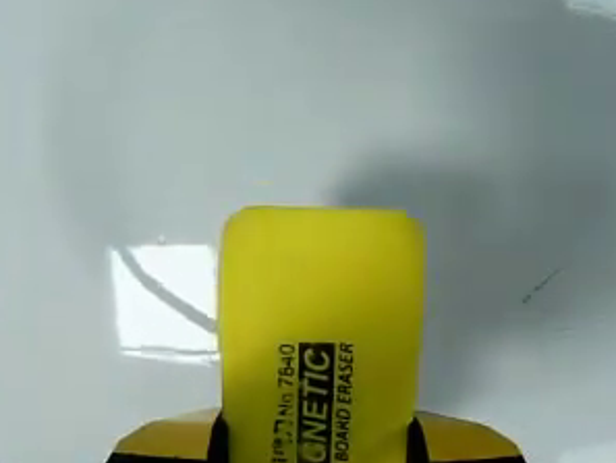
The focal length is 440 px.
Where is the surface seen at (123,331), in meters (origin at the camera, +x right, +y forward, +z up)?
(-0.085, 0.186, -0.046)

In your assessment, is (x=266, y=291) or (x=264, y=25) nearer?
(x=266, y=291)

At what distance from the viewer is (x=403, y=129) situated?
0.559ft

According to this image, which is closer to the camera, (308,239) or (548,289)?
(308,239)

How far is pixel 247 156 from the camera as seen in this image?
0.578 ft

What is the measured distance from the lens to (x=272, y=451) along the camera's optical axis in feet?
0.290

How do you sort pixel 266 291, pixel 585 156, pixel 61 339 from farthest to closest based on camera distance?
1. pixel 61 339
2. pixel 585 156
3. pixel 266 291

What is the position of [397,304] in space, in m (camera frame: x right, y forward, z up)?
(0.019, 0.092, -0.016)

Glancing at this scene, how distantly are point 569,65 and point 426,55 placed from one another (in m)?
0.069

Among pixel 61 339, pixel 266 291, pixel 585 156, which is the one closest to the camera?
pixel 266 291

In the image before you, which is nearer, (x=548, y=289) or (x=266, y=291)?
(x=266, y=291)

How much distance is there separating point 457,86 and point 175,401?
0.187m

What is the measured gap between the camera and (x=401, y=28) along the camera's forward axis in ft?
0.549

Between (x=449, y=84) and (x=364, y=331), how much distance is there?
12.1 cm

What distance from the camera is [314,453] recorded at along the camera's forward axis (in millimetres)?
88

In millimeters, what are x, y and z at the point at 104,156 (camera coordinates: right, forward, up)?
(-92, 181, 34)

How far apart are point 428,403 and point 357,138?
118 mm

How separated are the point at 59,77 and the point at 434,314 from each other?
0.207 meters

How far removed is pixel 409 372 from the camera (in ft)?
0.299

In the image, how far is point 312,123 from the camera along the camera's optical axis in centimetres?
17.3

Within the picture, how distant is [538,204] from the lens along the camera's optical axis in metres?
0.167

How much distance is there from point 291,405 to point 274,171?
10.7 cm

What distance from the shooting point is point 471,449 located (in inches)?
3.12
